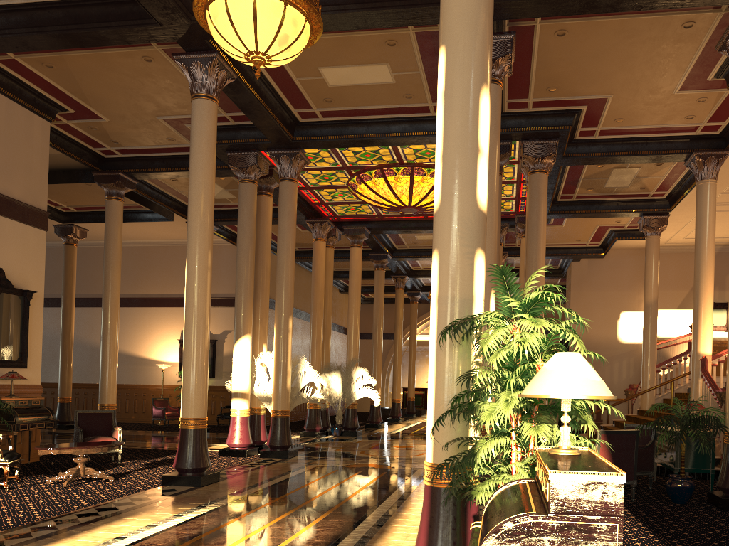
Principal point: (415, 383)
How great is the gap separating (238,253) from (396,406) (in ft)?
44.5

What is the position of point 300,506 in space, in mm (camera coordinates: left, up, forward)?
(1286, -1426, 7141)

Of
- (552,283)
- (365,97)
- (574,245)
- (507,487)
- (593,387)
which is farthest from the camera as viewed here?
(552,283)

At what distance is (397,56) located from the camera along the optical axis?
29.5 feet

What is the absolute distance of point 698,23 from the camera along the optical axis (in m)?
8.04

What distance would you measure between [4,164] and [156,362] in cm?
1199

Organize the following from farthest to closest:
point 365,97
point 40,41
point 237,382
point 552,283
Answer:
point 552,283 → point 237,382 → point 365,97 → point 40,41

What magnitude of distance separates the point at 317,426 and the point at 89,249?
462 inches

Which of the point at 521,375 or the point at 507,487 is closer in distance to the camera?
the point at 507,487

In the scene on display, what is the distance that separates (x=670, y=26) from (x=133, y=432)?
1554 cm

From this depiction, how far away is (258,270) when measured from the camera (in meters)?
12.8

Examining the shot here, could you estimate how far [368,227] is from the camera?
58.4 ft

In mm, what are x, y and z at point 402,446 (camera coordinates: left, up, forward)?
(232, -1497, 14688)

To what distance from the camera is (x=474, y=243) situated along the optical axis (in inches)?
154

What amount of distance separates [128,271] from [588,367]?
72.2ft

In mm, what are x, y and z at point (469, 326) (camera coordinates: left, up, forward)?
(-350, 356, 3902)

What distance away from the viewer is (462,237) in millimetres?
3891

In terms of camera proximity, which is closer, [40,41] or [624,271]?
[40,41]

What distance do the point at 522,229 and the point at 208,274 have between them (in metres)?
9.64

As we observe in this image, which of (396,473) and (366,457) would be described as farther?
(366,457)

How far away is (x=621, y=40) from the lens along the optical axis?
847 centimetres

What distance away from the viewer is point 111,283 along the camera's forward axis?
13345mm

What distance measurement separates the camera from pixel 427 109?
10688 millimetres
